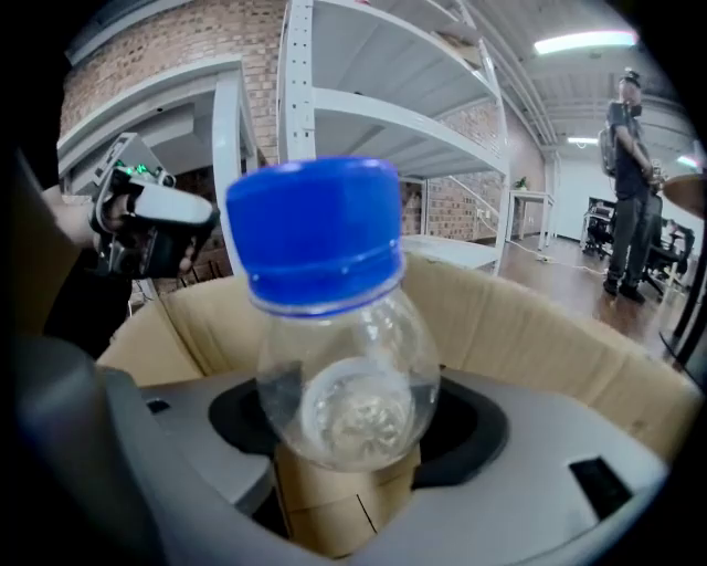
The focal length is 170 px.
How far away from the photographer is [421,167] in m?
0.765

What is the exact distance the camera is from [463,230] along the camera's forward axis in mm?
1435

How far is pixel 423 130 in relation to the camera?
0.328 meters

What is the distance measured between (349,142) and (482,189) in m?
1.766

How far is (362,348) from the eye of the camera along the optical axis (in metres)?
0.061

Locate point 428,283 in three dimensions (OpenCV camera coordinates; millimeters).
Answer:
(82, 5, 175)

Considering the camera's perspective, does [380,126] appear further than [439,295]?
Yes

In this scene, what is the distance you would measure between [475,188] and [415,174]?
987 mm

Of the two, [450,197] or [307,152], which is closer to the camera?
[307,152]

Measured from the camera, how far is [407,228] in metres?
1.145

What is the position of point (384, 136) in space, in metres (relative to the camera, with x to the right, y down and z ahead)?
(0.096, -0.435, 0.415)

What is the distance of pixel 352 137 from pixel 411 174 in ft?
2.204

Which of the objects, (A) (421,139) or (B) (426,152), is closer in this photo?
(A) (421,139)

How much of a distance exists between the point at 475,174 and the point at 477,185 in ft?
0.387

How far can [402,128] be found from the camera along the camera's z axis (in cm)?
33.2

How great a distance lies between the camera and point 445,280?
15.2 centimetres

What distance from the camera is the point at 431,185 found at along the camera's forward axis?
1.121m

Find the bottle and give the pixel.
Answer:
[333,370]
